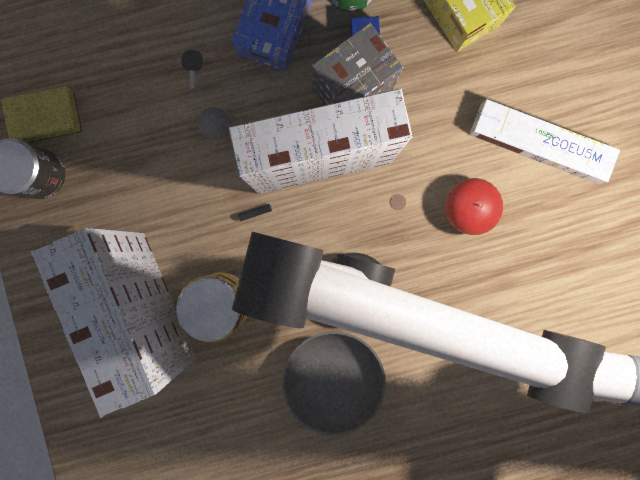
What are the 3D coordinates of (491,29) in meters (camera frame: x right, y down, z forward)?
(0.223, -0.273, 1.163)

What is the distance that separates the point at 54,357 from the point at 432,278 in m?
0.507

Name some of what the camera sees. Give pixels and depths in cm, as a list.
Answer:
- can (29, 170): 105.7 cm

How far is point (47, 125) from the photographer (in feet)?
3.751

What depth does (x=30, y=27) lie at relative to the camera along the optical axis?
1.181 m

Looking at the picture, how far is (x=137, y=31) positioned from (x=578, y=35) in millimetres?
581

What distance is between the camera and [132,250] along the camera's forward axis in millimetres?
1058

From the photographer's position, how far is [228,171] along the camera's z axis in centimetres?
117.9

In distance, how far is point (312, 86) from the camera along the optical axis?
1.148m

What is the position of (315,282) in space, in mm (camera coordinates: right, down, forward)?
(-4, 40, 836)

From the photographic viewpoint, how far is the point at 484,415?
1.176 metres

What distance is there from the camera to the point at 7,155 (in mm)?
1057

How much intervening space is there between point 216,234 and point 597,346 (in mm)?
498

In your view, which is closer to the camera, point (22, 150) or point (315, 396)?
point (22, 150)

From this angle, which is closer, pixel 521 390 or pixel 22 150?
pixel 22 150

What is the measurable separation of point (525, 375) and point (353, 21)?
49.6 cm

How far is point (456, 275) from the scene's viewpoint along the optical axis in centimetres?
117.8

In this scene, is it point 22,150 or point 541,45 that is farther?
point 541,45
